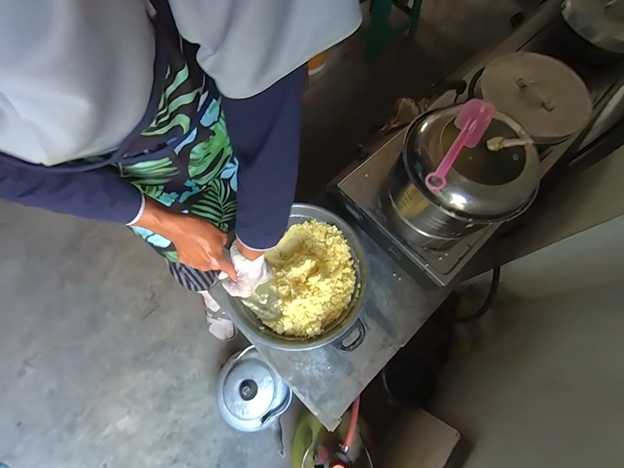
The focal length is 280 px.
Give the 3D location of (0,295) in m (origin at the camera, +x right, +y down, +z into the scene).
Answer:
(-1.212, 0.238, 1.098)

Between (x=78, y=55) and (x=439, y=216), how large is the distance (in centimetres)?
47.4

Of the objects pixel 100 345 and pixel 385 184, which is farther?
pixel 100 345

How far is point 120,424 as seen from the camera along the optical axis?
93.8cm

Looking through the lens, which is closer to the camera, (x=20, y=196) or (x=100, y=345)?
(x=20, y=196)

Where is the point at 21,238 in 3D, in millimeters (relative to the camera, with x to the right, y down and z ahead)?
(-1194, 20, 1160)

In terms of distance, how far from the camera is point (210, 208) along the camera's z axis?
625 millimetres

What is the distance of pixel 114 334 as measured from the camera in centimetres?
102.5

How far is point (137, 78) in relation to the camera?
0.523 feet

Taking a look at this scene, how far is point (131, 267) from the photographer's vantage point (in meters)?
1.147

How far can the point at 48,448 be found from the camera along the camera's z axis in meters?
0.928

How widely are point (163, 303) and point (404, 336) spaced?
0.898 metres

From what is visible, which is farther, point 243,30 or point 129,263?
point 129,263

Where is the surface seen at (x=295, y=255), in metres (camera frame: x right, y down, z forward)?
(-0.038, 0.050, 0.663)

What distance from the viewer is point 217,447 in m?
0.918

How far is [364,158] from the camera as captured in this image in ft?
2.343

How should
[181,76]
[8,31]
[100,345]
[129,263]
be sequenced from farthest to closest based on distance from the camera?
[129,263] > [100,345] > [181,76] > [8,31]

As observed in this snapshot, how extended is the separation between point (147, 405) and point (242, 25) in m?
1.179

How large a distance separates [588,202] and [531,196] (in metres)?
0.161

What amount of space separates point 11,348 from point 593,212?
5.701 feet

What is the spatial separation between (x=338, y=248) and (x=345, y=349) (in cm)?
21.6

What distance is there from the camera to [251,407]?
2.692 feet

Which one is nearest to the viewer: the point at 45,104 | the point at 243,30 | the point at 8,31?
the point at 8,31
